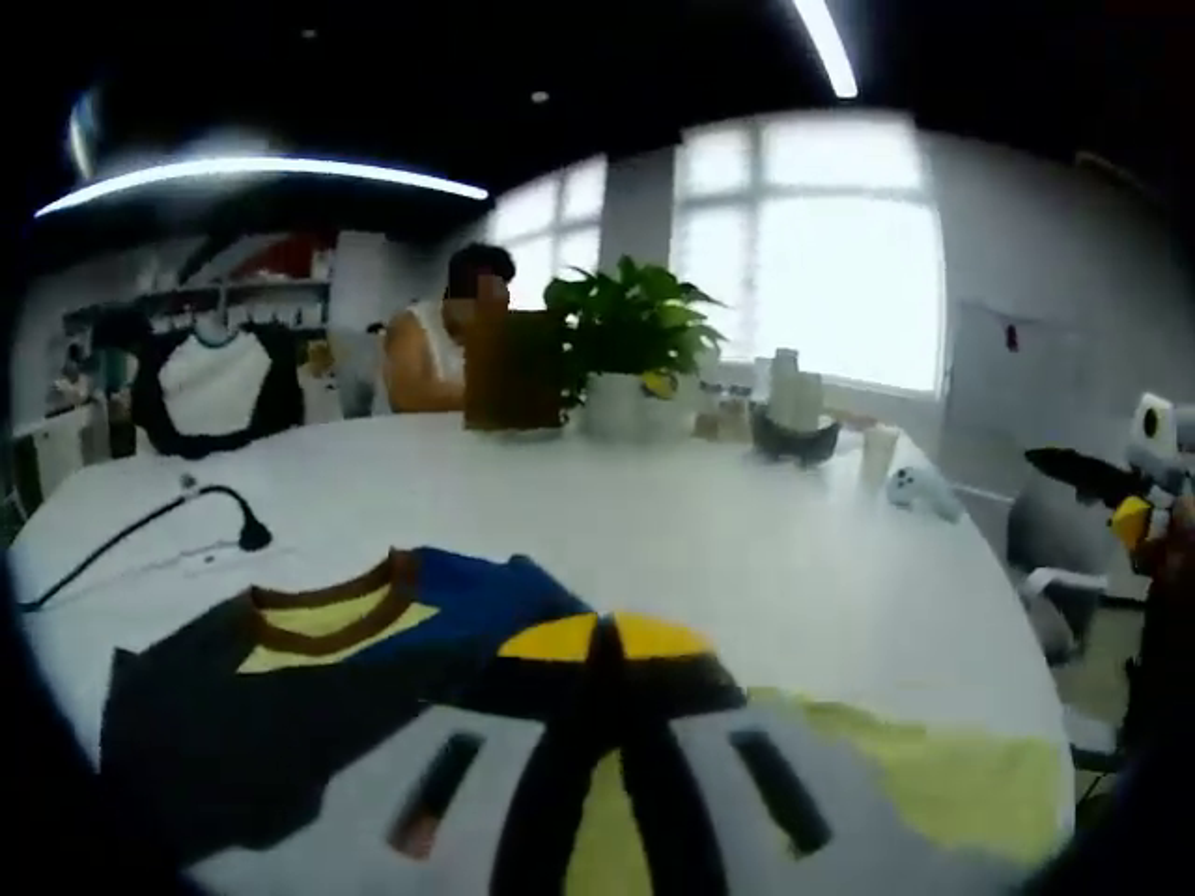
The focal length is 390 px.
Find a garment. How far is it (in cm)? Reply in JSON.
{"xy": [430, 312], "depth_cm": 106.5}
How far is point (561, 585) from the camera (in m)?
0.253
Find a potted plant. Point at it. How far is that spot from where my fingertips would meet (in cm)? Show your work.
Where the fingertips would meet: pixel (601, 592), depth ~ 12.4 cm
Potted plant: pixel (637, 336), depth ~ 69.7 cm
Ahead = object depth - fingertip depth = 69.7 - 12.4 = 57.3 cm
Right of the fingertips ~ 5.5 cm
Down from the fingertips ~ -24.3 cm
Straight-line distance = sqrt(ahead**2 + right**2 + down**2) = sqrt(57.3**2 + 5.5**2 + (-24.3)**2) = 62.5 cm
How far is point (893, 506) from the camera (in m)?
0.440
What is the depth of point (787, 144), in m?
1.729
